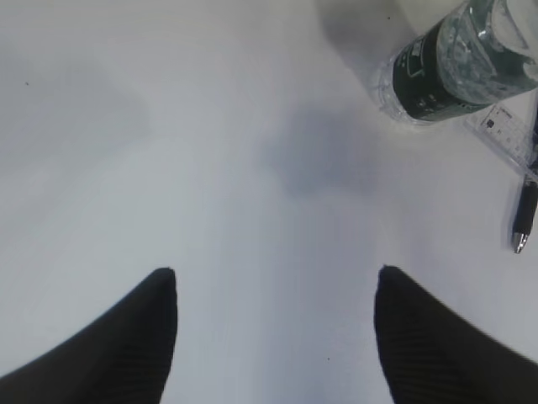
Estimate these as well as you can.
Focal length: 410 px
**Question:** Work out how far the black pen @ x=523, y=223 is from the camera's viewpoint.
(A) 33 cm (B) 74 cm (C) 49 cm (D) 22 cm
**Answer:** A

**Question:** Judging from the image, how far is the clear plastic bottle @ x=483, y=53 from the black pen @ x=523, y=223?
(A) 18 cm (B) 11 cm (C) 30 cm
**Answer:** A

